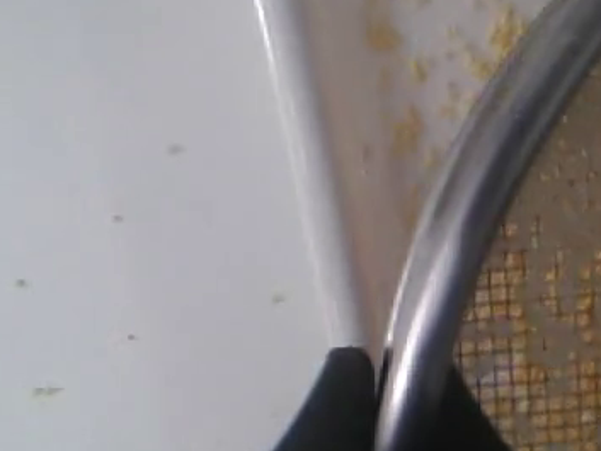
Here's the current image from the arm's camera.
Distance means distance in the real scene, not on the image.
Find the distance between pixel (351, 53) and pixel (91, 268). Round it.
=> about 7cm
How far away does pixel (133, 145) sit from the point where this was shot? Round it.
=> about 17cm
how about pixel (397, 208), is it farther than 40cm from the camera
=> no
What's the distance from my viewpoint to pixel (91, 268)? Round it.
=> about 17cm
